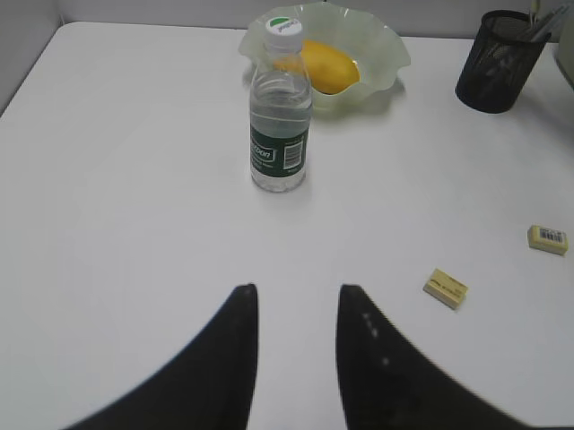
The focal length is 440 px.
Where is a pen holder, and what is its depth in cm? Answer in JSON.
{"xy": [500, 60], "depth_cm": 53.8}
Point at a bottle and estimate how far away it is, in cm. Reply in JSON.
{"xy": [280, 98], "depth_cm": 38.6}
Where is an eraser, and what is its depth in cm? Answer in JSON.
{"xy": [443, 287], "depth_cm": 39.2}
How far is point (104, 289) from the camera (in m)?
0.382
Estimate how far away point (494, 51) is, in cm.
53.7
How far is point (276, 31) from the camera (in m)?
0.355
